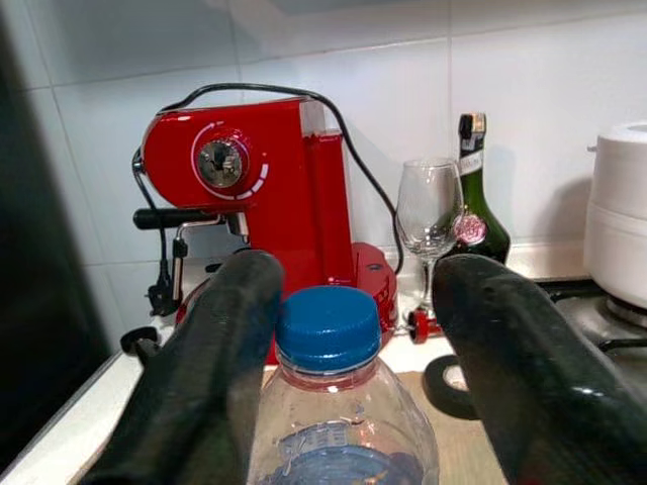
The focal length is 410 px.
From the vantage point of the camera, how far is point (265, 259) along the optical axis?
0.309 ft

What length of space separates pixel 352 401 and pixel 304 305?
0.096 feet

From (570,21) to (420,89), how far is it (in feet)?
0.640

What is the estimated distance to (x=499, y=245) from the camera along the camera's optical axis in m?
0.487

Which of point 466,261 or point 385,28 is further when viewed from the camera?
point 385,28

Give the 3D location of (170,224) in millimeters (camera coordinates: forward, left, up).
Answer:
(488, 187, 12)

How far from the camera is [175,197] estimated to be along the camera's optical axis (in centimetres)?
40.5

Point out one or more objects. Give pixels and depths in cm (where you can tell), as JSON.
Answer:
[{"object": "wine glass", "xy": [427, 217]}, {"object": "red coffee machine", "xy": [257, 192], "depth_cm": 39.2}, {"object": "dark bottle", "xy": [475, 192], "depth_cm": 47.8}]

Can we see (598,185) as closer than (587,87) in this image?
Yes

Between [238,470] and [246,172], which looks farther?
[246,172]

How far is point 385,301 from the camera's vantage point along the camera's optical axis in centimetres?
46.8

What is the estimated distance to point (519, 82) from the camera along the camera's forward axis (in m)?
0.514

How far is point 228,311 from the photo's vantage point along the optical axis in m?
0.068

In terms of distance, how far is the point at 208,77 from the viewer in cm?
56.0

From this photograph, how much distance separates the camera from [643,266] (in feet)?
1.186

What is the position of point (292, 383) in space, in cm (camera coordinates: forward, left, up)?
(11.0, 0.9, -4.1)

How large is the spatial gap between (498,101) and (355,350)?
1.681ft

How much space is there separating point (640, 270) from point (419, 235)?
0.212 meters
